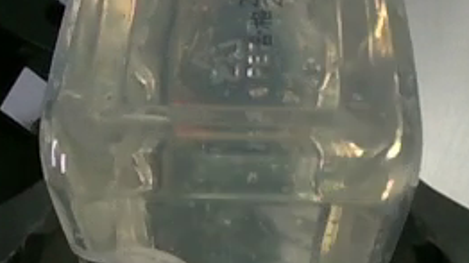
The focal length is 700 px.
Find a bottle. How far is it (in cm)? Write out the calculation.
Pixel: (233, 122)
Endpoints: (42, 144), (419, 144)
Size in pixels = 419 - 42 = 377 px
True size: about 4.0 cm
Depth = focal length * true size / size in pixels = 700 * 4.0 / 377 = 7.4 cm
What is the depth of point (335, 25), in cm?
8.0
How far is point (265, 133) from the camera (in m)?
0.073
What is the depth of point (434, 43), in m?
0.332
